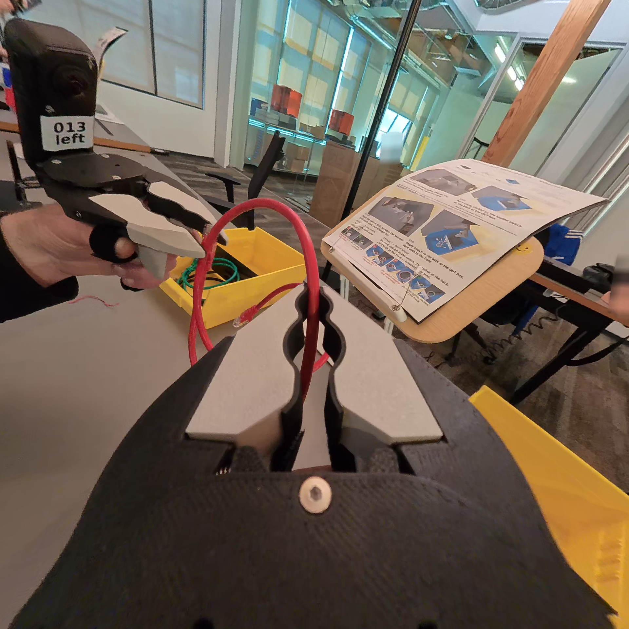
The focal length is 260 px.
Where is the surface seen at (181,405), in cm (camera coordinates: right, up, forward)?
(-3.5, -2.4, 7.0)

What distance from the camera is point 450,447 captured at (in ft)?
0.20

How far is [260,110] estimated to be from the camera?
469.0cm

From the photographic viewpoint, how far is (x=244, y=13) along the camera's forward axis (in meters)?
3.90

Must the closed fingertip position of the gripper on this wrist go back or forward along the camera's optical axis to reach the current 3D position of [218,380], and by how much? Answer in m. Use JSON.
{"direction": "back", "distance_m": 0.074}

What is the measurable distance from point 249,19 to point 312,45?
50.81 inches

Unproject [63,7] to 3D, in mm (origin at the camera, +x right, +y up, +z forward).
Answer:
(-2951, 3605, 3097)

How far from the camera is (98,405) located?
346 millimetres

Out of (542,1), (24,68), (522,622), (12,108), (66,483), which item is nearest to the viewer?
(522,622)

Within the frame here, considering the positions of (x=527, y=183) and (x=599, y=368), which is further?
(x=599, y=368)

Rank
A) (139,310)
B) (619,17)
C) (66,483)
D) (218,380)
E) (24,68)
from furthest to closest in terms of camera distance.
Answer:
(619,17)
(139,310)
(66,483)
(24,68)
(218,380)

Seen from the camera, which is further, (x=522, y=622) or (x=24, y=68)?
(x=24, y=68)

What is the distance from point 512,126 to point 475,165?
6.967 feet

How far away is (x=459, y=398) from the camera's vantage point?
0.07m

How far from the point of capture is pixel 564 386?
82.03 inches

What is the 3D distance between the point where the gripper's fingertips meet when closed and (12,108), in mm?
2217

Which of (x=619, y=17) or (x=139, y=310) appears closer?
(x=139, y=310)

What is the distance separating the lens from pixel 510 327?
106.06 inches

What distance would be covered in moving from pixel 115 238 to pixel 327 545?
0.806 feet

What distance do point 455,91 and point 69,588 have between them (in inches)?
201.59

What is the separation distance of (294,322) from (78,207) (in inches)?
7.90

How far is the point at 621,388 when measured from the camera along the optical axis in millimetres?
2303

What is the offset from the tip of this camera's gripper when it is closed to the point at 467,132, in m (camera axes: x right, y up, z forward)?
(1.903, 2.247, 3.127)

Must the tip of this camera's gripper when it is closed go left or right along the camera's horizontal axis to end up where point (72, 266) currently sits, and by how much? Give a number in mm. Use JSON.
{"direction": "left", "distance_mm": 232}

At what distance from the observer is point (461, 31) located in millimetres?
3240

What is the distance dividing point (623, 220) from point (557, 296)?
287.3 cm

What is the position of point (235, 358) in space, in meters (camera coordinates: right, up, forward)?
(-0.026, -0.014, 0.086)
